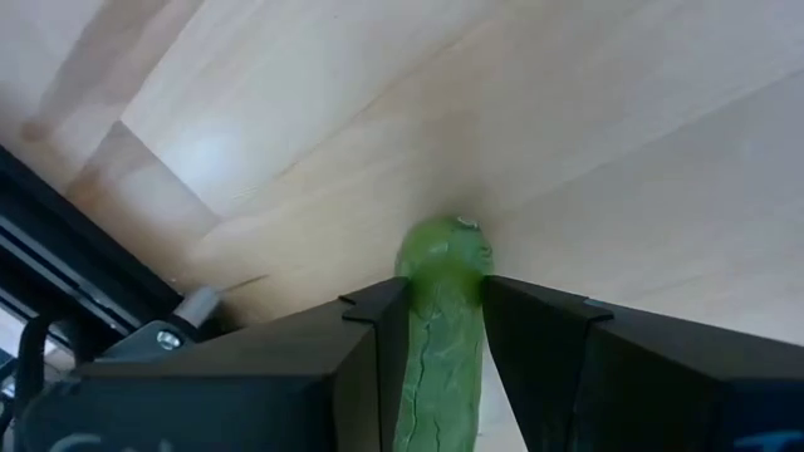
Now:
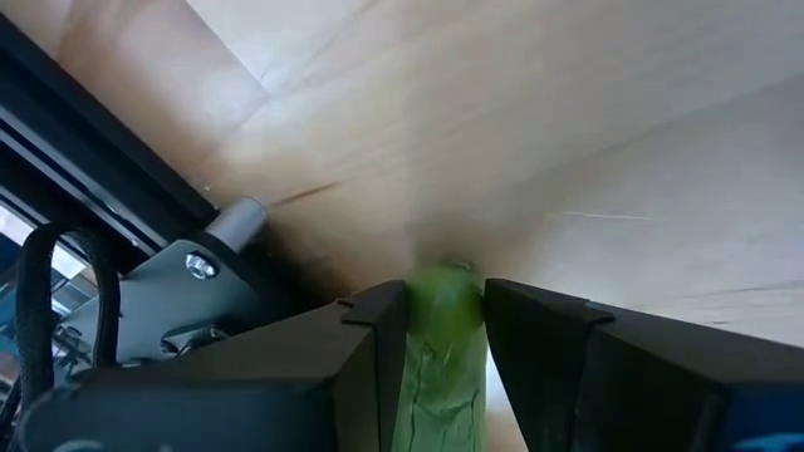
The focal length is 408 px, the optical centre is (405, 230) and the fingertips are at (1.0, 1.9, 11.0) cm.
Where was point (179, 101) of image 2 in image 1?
[156, 222]
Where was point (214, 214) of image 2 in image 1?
[179, 299]
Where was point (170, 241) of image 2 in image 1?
[144, 323]
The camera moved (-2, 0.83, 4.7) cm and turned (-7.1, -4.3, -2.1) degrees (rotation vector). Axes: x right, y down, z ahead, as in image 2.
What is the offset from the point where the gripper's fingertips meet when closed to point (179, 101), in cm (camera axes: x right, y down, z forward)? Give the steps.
In image 1: (156, 222)
Lens distortion: small
Corrected for the turn = (156, 222) rotated by (7.1, 4.3, 2.1) degrees = (195, 164)
Parallax in y = 164 − 101 = 63 px
Pixels from centre = 164 − 230 = -66 px
Depth = (focal length × move down − pixels from centre × move ahead) / parallax = (408 × 0.83 − (-66) × 4.7) / 63 = (338.64 − (-310.2)) / 63 = 648.84 / 63 = 10.3 cm
Right of the camera = (x − centre x) × depth / focal length = (179 − 405) × 10.3 / 408 = -5.7 cm
Down from the camera = (y − centre y) × depth / focal length = (101 − 230) × 10.3 / 408 = -3.3 cm
From the fingertips = (right, down, depth) − fingertips = (-5.7, -3.3, 10.3) − (1.0, 1.9, 11.0) = (-6.7, -5.2, -0.7) cm
Would closing now pinch that exact spot? no
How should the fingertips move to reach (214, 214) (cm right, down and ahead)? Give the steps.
In image 1: (179, 299)
Lens distortion: small, but the point shifts too little to triangulate reliably
Depth by eye ≈ 13.0 cm
Right of the camera = (x − centre x) × depth / focal length = (214 − 405) × 13.0 / 408 = -6.1 cm
Down from the camera = (y − centre y) × depth / focal length = (214 − 230) × 13.0 / 408 = -0.5 cm
From the fingertips = (right, down, depth) − fingertips = (-6.1, -0.5, 13.0) − (1.0, 1.9, 11.0) = (-7.1, -2.4, 2.0) cm
Would closing now pinch that exact spot? no
